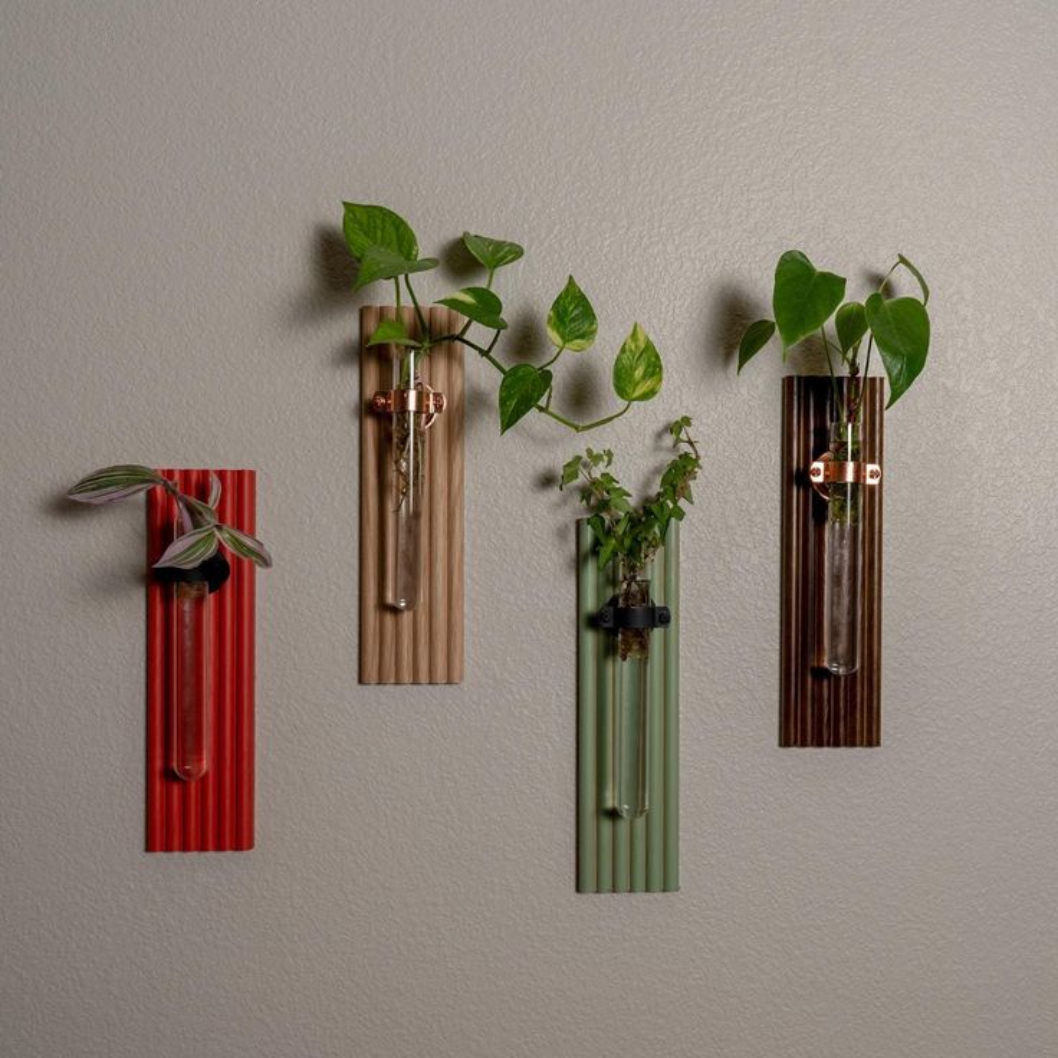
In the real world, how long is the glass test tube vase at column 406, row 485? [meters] About 0.184 m.
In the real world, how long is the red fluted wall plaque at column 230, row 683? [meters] About 0.271 m.
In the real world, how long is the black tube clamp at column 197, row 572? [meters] About 0.054 m.
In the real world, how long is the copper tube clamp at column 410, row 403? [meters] About 0.052 m.
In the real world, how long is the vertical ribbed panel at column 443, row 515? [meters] About 0.268 m.
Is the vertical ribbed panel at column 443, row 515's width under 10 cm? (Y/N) Y.
